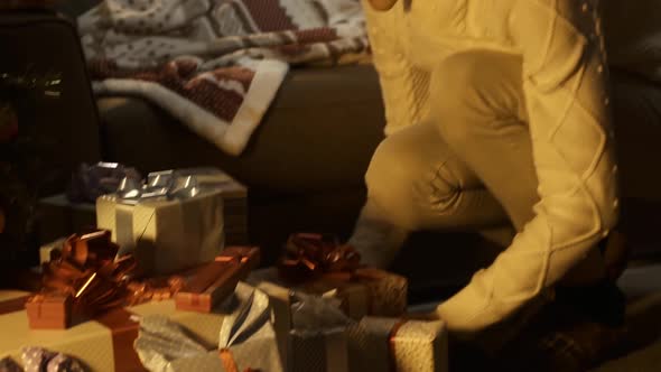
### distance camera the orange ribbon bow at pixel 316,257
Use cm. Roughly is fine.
239 centimetres

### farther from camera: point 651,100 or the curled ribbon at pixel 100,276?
point 651,100

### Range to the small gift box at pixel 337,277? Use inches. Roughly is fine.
94 inches

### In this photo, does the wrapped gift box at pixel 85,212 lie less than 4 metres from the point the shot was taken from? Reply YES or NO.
YES

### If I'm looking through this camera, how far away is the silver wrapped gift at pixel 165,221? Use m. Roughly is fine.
2.26 metres

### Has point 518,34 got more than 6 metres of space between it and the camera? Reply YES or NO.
NO

